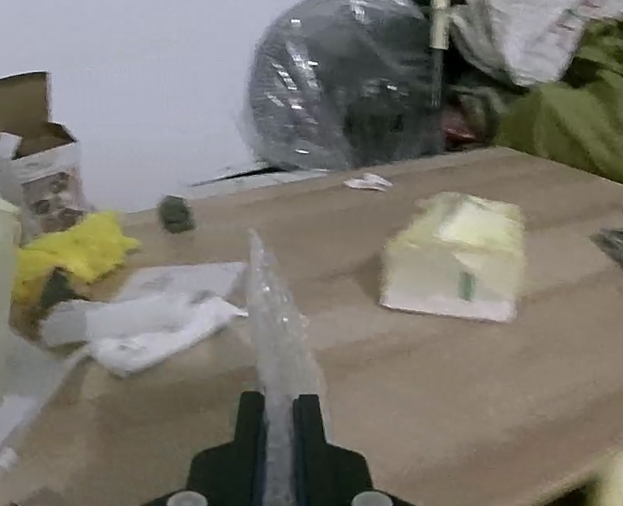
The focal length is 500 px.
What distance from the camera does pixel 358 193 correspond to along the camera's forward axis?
63.2cm

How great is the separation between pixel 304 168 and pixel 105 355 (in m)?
0.690

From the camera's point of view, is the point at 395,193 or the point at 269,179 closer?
the point at 395,193

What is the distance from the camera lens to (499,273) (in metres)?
0.302

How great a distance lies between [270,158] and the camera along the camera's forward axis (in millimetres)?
967

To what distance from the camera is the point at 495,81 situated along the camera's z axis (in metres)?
0.890

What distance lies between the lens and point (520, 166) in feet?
2.191

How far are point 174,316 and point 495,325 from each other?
21.2cm

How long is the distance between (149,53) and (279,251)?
575mm

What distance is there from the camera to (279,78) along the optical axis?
2.916 feet

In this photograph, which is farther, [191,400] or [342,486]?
[191,400]

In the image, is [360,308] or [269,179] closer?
[360,308]

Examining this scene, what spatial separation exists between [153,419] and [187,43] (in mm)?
785

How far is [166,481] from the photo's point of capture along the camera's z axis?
0.213 metres

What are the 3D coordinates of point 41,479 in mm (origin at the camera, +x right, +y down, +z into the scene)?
(-140, 118, 212)

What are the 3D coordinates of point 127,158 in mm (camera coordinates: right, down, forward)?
(-340, -179, 870)

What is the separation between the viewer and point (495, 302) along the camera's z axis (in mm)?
308
